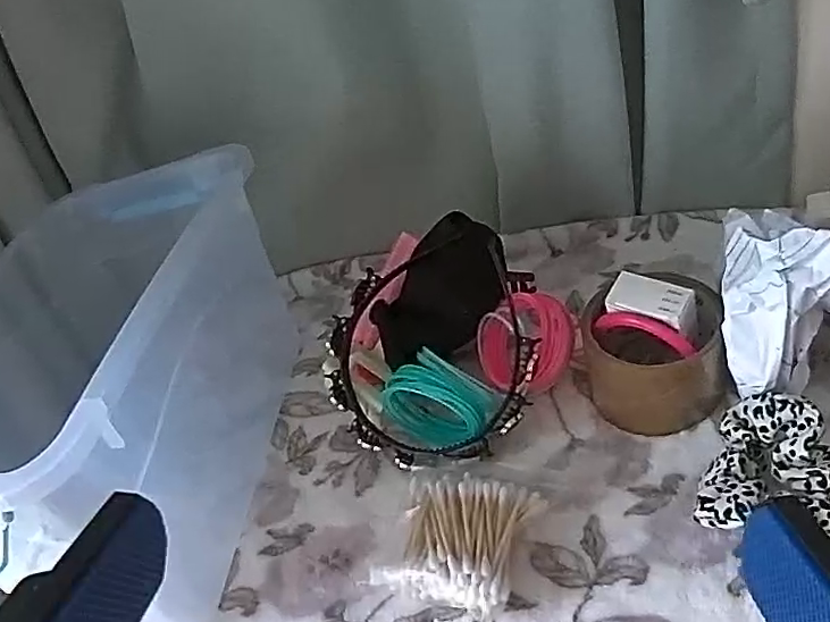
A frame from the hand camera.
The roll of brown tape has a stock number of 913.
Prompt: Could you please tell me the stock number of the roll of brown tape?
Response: It is 913.

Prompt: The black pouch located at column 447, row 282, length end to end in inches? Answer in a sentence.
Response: The overall length of the black pouch located at column 447, row 282 works out to 4.2 inches.

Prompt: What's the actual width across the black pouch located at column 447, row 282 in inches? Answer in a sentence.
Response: The black pouch located at column 447, row 282 is roughly 2.4 inches across.

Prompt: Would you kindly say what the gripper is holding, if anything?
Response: The gripper doesn't appear to be holding anything, as its fingers are apart with nothing between them in their grip.

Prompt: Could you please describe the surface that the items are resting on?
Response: The items are resting on a pale fabric with a floral and leaf pattern.

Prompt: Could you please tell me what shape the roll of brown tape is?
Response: The roll of brown tape is a round, hollow ring.

